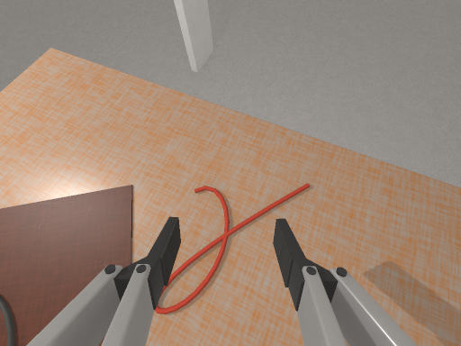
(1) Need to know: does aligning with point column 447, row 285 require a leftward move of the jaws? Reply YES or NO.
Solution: NO.
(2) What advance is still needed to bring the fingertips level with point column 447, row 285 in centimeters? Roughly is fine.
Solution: Approximately 2 cm.
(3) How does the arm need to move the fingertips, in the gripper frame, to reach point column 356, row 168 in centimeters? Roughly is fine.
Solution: Right 16 cm, then up 0 cm, then forward 11 cm.
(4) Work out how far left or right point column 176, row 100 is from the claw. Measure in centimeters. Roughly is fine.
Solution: Left 8 cm.
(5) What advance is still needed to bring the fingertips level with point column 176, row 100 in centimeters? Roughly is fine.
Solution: Approximately 20 cm.
